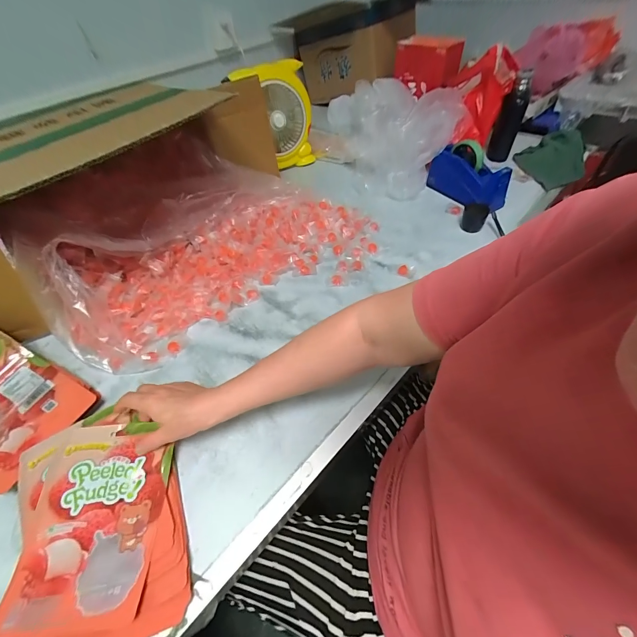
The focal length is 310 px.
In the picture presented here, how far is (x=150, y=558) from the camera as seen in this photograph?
0.351 m

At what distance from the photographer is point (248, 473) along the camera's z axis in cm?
43.3

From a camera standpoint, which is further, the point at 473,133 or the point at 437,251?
the point at 473,133

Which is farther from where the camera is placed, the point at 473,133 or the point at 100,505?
the point at 473,133

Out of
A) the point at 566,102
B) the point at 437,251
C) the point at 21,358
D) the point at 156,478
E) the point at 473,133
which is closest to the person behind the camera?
the point at 156,478

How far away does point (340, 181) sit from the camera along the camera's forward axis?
1.087 meters

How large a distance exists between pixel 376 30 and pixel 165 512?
144.4 centimetres

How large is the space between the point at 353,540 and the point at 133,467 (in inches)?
12.69

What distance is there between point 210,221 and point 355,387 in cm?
48.2

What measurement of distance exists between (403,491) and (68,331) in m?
0.575

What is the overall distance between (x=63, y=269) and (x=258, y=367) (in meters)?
0.377

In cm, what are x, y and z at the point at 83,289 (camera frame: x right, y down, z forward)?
(-38.7, -4.8, 50.3)

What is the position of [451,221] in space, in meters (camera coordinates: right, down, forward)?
(0.327, -0.238, 0.750)

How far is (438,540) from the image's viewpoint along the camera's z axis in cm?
24.7

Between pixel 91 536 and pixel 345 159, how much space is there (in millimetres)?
1000

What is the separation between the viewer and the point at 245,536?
1.237ft

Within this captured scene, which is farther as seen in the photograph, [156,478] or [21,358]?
[21,358]

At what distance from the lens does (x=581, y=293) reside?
178mm

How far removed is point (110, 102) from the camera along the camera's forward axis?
1.998ft

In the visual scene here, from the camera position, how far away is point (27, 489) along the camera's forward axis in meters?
0.401

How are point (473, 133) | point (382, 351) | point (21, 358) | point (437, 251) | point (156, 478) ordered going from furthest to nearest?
point (473, 133), point (437, 251), point (21, 358), point (156, 478), point (382, 351)

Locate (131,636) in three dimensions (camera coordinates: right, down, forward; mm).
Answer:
(-192, 328, 315)

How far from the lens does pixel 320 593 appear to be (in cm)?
39.8
